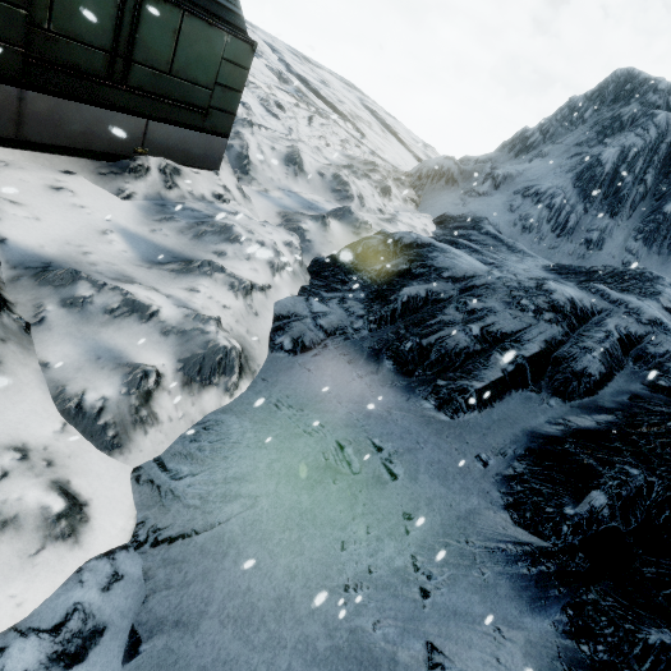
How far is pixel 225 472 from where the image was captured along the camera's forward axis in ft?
13.5

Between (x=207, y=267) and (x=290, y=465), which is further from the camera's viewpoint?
(x=207, y=267)

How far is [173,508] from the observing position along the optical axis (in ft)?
12.3

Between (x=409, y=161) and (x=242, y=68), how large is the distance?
24.6 metres

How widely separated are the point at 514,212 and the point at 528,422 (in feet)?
52.2

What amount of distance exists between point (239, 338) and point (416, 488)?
110 inches

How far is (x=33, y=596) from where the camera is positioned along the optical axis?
2999 mm

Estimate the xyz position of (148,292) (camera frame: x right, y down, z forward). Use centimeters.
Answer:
(-216, -52, 485)

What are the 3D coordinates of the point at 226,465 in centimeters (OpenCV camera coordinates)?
(-105, 126, 417)

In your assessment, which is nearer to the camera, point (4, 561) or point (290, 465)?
point (4, 561)

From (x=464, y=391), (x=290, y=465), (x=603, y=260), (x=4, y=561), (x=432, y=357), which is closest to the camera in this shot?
(x=4, y=561)

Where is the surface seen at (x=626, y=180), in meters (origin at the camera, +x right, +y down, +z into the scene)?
(12.93, -6.87, 17.04)

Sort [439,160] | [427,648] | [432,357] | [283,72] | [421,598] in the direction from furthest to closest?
[283,72], [439,160], [432,357], [421,598], [427,648]

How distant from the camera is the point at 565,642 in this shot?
340 cm

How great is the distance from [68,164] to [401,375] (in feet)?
20.3

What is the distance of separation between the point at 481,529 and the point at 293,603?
198 cm

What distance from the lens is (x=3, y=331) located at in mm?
3857

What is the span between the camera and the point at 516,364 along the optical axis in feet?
19.6

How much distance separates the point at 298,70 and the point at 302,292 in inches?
1185

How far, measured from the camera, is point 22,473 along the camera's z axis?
3.22 m

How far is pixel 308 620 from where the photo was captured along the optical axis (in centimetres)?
329

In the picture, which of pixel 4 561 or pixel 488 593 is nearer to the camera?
pixel 4 561

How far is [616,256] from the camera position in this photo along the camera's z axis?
17.0m
